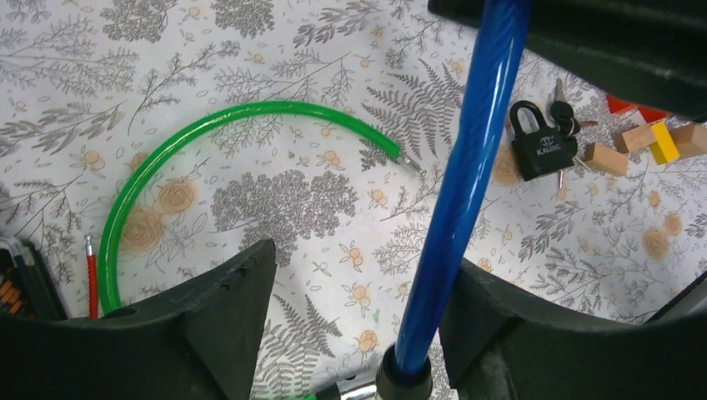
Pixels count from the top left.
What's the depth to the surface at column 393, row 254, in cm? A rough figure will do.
About 35 centimetres.
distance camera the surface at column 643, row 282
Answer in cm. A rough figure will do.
About 42 centimetres.
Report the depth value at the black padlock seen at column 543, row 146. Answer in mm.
About 381 millimetres.
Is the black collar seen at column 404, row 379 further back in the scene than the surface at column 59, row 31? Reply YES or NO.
NO.
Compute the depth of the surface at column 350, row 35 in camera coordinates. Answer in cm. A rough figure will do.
About 37 centimetres.
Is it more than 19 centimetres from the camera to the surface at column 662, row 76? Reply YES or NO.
NO.
